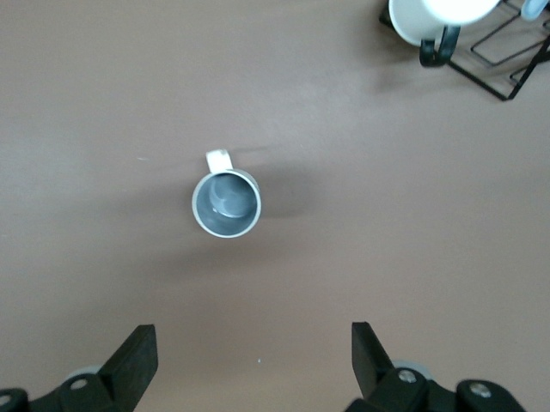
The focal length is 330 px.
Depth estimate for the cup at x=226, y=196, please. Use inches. 19.6 inches, roughly.
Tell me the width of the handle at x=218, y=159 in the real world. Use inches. Something like 1.2 inches.
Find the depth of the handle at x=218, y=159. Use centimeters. Around 44.4 centimeters.
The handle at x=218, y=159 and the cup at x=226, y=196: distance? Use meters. About 0.073 meters.
